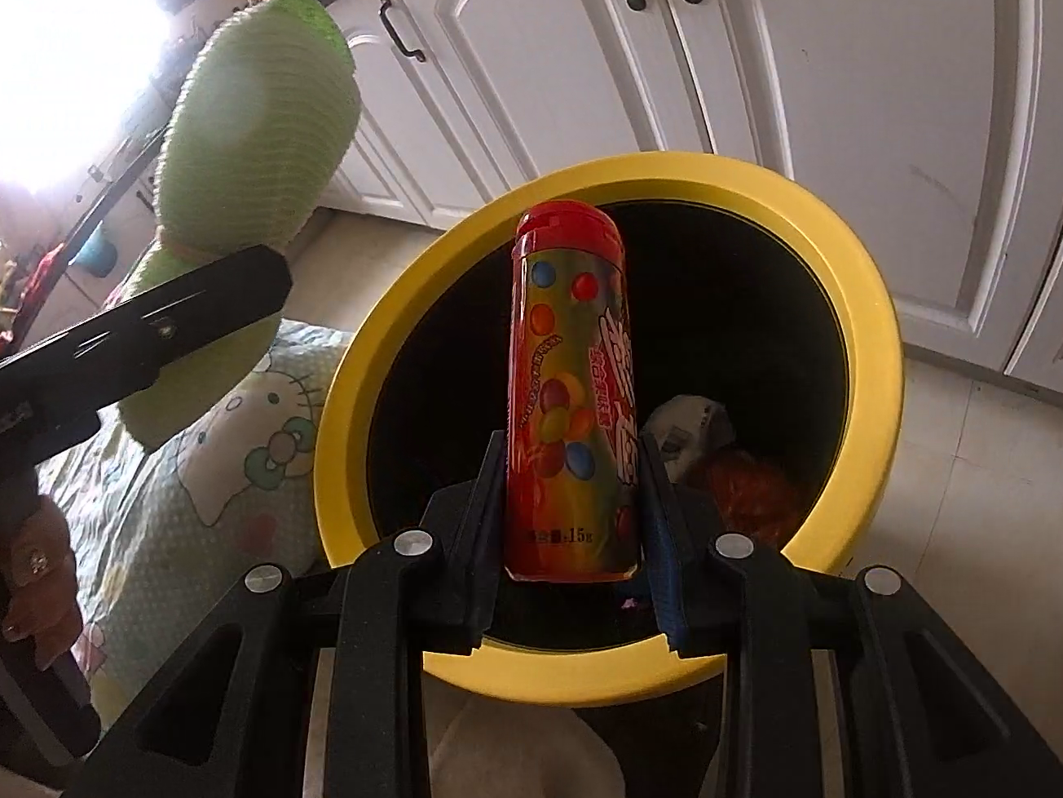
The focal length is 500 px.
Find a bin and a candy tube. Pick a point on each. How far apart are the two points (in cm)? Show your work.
Bin: pixel (878, 312), depth ≈ 15.5 cm
Candy tube: pixel (570, 394), depth ≈ 10.3 cm
Offset in the image plane ≈ 11.2 cm
Depth offset = 15.5 - 10.3 = 5.2 cm
Total distance = sqrt(offset in the image plane^2 + depth offset^2) = sqrt(11.2^2 + 5.2^2) = 12.3 cm
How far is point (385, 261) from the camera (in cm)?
134.6
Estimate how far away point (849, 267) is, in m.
0.17
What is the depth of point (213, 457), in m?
0.20
